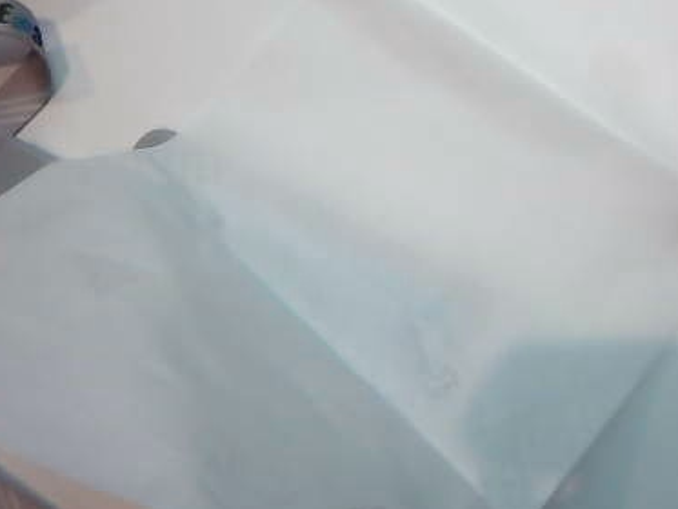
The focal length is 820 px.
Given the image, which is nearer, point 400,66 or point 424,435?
point 424,435

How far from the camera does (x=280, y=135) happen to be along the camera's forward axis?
0.738 feet

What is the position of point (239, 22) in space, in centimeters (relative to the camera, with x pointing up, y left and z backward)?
(6.6, 2.8, -23.6)

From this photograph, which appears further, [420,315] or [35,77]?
[35,77]

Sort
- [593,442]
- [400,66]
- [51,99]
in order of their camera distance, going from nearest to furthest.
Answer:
1. [593,442]
2. [400,66]
3. [51,99]

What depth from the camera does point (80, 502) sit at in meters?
0.214

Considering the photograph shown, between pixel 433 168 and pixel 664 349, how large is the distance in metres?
0.072

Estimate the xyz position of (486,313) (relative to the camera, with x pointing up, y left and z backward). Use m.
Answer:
(-0.015, -0.036, -0.202)

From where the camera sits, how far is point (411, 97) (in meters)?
0.220

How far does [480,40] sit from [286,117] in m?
0.057

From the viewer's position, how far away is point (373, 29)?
8.92 inches

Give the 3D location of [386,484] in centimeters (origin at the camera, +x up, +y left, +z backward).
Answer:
(-5.4, -1.1, -19.5)

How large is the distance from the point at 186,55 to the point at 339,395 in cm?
10.7

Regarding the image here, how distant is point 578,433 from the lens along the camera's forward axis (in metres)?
0.193

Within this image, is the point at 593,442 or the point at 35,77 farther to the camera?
the point at 35,77

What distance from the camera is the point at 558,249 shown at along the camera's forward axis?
20.3 cm

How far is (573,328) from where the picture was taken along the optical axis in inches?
7.79

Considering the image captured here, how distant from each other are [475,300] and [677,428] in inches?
2.16

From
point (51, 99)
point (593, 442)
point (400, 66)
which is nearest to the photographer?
point (593, 442)

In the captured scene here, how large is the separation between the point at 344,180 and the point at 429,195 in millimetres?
23

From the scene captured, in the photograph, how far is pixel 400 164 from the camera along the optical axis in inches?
8.50

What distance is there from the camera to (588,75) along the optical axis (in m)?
0.210

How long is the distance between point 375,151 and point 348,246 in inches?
1.06
